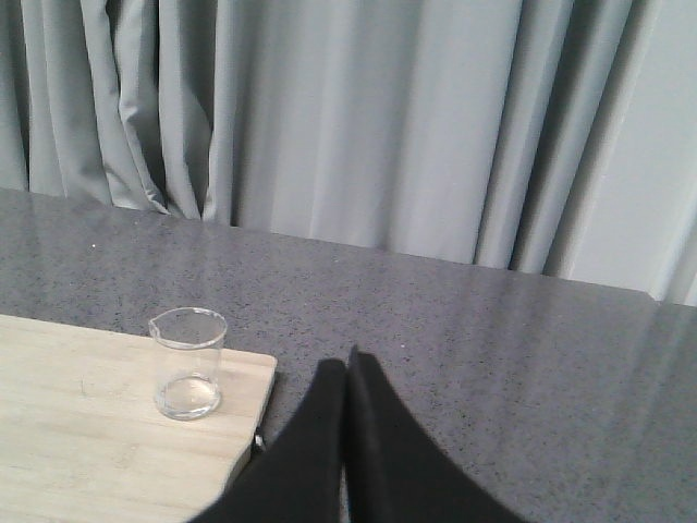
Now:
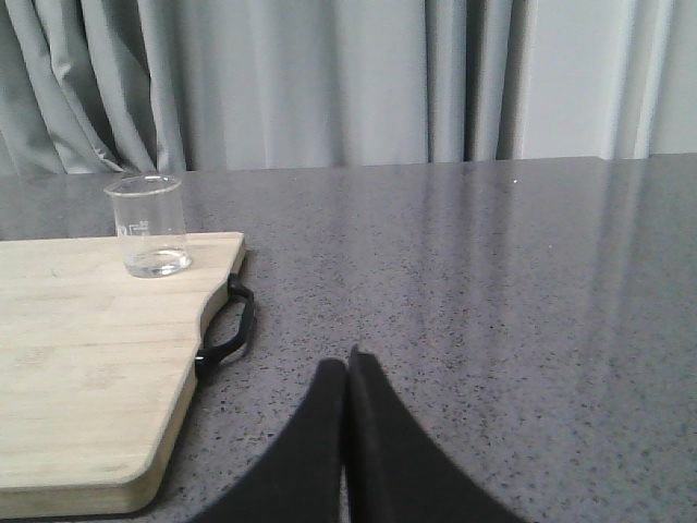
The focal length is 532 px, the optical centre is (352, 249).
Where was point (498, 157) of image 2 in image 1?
[545, 273]
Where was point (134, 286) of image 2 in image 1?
[159, 430]
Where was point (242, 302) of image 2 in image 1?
hidden
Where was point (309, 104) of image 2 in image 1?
[365, 185]
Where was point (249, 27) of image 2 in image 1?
[321, 104]
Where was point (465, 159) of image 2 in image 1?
[510, 268]
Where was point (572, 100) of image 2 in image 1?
[633, 234]
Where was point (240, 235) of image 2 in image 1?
[273, 362]
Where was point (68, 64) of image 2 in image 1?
[135, 107]
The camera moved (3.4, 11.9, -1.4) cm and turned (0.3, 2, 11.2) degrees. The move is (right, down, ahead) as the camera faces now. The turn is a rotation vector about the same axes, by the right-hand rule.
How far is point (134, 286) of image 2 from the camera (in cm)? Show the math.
In image 1: (159, 430)
Lens distortion: small
With the camera's turn undone = (159, 430) rotated by (-0.3, -2, -11.2) degrees = (177, 472)
Disparity in y = 472 − 286 = 186 px
Pixels from centre = 472 − 249 = 223 px
Depth = (focal length × move down − pixels from centre × move ahead) ÷ disparity = (532 × 11.9 − 223 × (-1.4)) ÷ 186 = (6330.8 − (-312.2)) ÷ 186 = 6643 ÷ 186 = 35.7 cm
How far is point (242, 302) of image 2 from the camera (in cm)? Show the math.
In image 1: hidden, so can't triangulate
Estimated depth ≈ 36.9 cm
